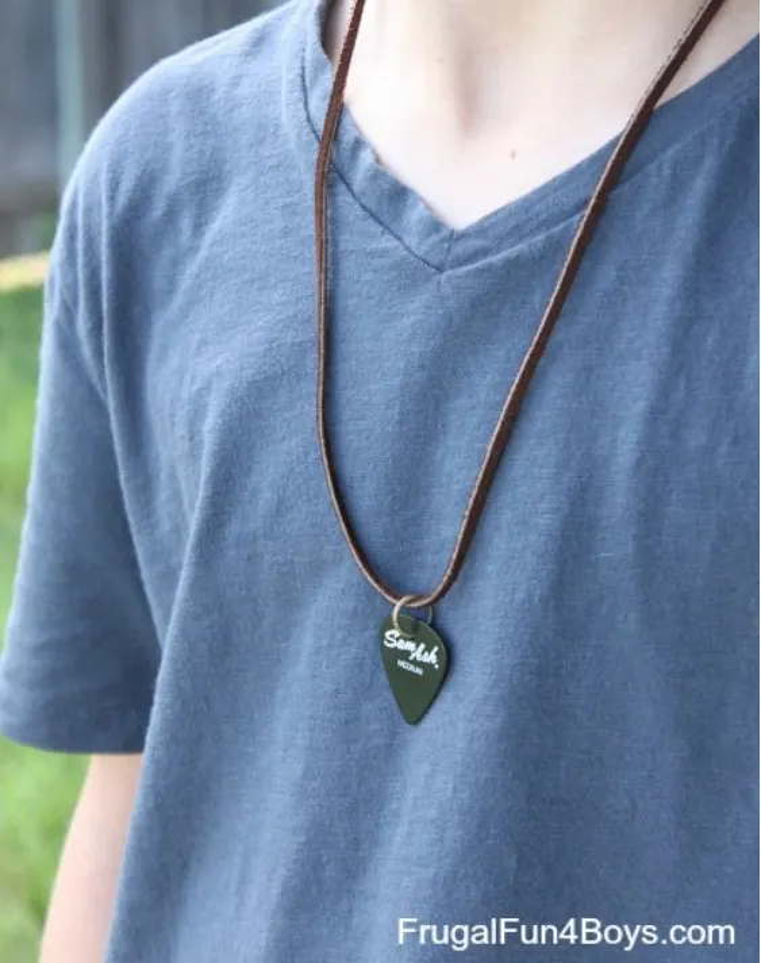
1. Checking: how far is the green guitar pick located at (412, 664) from my camera right now?
A) 34 cm
B) 65 cm
C) 237 cm
D) 124 cm
B
2. Give an estimate of the overall length of the green guitar pick located at (412, 664).
A) 1 cm
B) 6 cm
C) 3 cm
C
